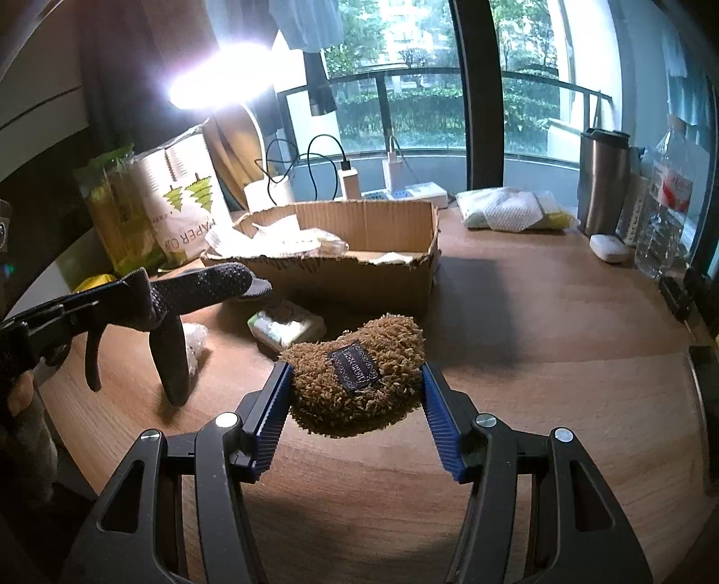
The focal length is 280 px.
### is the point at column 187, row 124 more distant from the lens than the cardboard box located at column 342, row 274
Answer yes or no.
Yes.

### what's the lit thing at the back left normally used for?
it's a lamp, used for lighting up the desk.

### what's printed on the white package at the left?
it has green tree shapes and some lettering on it.

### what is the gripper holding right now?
a fuzzy brown object with a dark label

